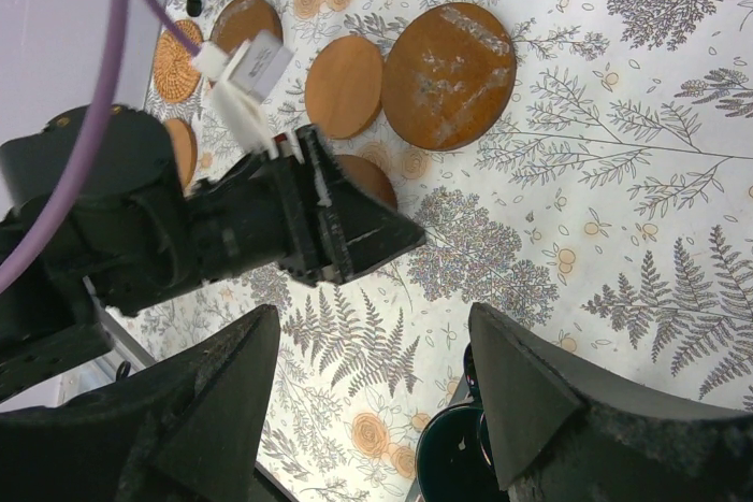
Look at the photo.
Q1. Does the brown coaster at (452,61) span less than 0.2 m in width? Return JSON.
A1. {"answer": true}

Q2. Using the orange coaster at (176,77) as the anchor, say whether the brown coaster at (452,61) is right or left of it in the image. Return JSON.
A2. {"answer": "right"}

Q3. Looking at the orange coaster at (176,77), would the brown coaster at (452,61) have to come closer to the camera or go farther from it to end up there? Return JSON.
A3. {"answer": "farther"}

